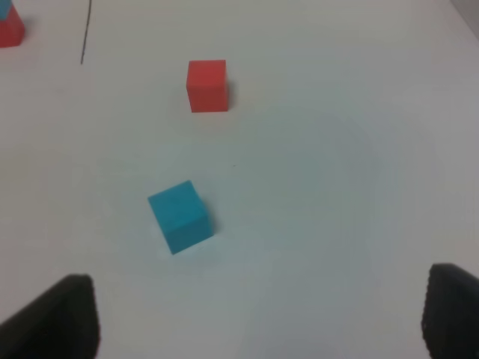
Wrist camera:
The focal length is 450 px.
Operator: Do you know how far the fingertips are from the red block at [207, 85]?
1) 138 mm
2) 228 mm
3) 376 mm
Robot: 3)
Operator: How far are the gripper fingertips from the blue block at [180, 215]?
1) 262 mm
2) 460 mm
Robot: 1)
